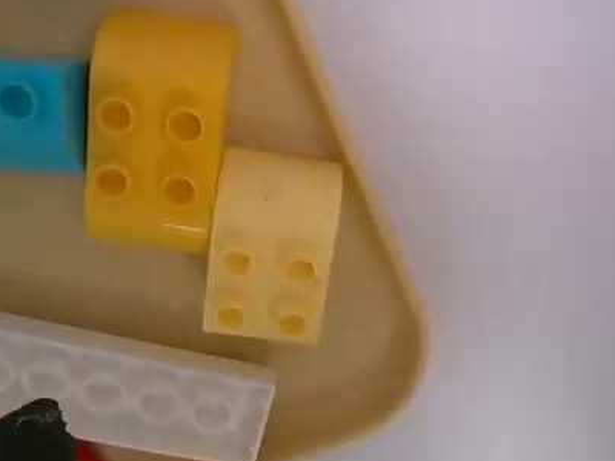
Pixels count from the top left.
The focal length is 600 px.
> To keep a tool well away from the long white brick located at x=103, y=383, on which side of the pale yellow curved block located at x=275, y=251 should it wait, left or right in the image?
Right.
> Would moving the long white brick located at x=103, y=383 rightward in the camera view bring it horizontally closer to the pale yellow curved block located at x=275, y=251?
Yes.
